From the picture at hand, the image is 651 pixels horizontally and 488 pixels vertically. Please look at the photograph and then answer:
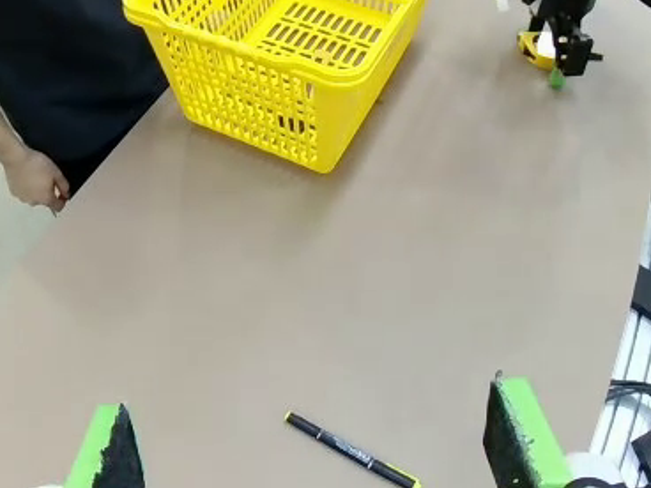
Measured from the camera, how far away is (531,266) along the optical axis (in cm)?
65.7

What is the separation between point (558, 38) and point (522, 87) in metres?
0.089

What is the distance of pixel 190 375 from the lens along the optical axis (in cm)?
57.6

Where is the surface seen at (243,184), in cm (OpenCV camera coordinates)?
(-8.9, -6.4, 68.8)

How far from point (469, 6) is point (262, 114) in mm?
426

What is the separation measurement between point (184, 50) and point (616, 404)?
2.106 ft

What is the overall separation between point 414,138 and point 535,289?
22.3cm

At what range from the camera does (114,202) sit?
66.7 centimetres

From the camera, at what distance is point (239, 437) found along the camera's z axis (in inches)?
21.62

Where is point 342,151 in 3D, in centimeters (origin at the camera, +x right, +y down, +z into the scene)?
(1.9, -9.9, 68.4)

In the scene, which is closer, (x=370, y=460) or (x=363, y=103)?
(x=370, y=460)

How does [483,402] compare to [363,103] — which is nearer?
[483,402]

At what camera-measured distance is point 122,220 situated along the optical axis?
0.657m

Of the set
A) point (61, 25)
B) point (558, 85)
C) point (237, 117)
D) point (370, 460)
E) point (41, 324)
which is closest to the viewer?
point (370, 460)

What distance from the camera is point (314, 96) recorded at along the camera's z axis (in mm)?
556

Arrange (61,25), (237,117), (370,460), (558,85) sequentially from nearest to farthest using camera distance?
(370,460) → (237,117) → (61,25) → (558,85)

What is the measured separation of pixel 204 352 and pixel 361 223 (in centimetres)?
21.2

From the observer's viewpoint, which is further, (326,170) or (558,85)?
(558,85)

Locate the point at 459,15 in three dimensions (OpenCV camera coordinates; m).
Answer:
(0.195, -0.322, 0.860)

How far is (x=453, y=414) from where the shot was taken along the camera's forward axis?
571mm

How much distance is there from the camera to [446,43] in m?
0.825

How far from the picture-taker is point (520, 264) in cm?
65.6
